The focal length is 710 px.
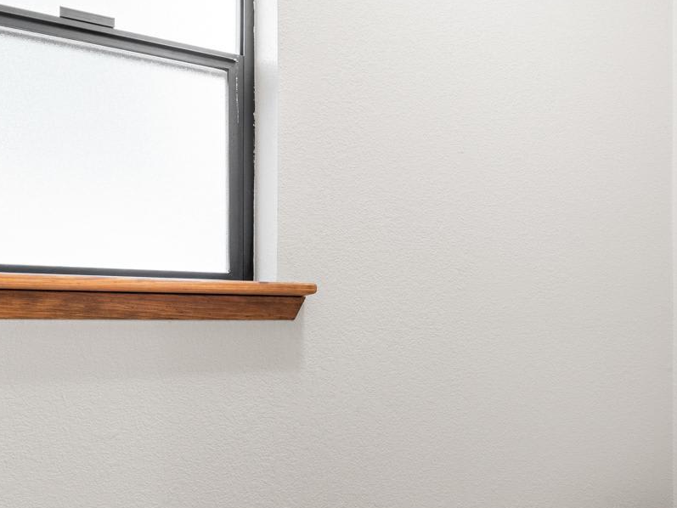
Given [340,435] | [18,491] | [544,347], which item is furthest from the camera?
[544,347]

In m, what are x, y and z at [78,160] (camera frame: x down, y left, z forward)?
(-0.14, 0.41, 1.18)

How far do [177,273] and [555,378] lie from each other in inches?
31.0

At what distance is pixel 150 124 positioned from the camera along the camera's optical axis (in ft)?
4.08

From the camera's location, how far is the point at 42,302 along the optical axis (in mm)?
1003

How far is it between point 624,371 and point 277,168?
0.91 meters

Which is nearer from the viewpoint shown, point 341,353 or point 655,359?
point 341,353

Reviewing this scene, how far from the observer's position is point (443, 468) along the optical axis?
1304 mm

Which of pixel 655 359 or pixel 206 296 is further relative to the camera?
pixel 655 359

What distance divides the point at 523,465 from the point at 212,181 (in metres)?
0.82

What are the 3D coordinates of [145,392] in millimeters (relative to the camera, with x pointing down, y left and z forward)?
(213, 290, 1078)

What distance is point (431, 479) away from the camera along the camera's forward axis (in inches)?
50.8

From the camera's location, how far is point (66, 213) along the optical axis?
3.82 feet

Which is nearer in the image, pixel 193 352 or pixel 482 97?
pixel 193 352

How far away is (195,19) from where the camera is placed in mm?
1300

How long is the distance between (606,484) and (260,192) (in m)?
0.97

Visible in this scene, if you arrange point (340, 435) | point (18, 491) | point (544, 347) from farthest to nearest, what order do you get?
point (544, 347), point (340, 435), point (18, 491)

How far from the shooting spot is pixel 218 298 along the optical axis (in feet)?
3.64

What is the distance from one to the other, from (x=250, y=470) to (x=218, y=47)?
0.74 metres

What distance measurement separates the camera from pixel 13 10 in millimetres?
1136

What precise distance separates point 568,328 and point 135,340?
88cm

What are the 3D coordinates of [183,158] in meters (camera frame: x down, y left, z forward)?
(-0.16, 0.26, 1.27)

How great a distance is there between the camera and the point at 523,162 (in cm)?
145
